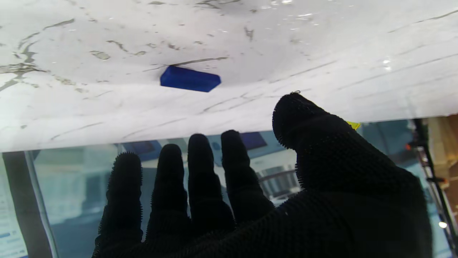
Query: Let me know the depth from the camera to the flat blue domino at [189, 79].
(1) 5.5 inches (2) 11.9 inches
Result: 1
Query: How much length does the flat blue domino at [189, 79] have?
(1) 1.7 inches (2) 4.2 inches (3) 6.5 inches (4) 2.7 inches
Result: 1
